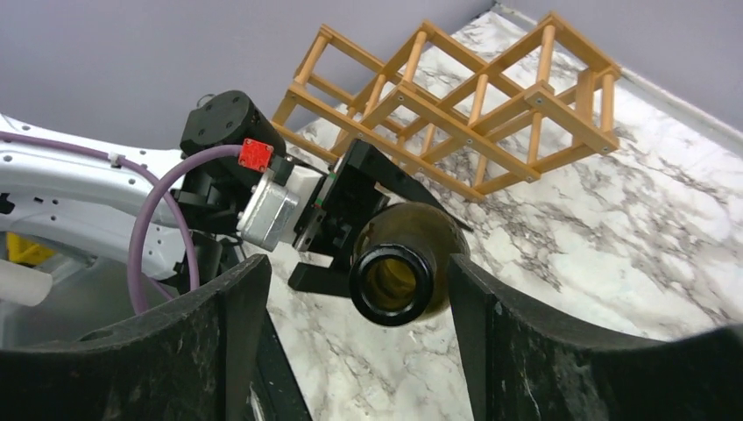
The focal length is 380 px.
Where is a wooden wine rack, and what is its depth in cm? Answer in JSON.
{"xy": [476, 131], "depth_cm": 47.2}
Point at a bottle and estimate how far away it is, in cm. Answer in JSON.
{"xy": [419, 225], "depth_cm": 19.1}
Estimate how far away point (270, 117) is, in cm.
79.6
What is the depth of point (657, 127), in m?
0.59
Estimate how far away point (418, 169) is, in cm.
57.0
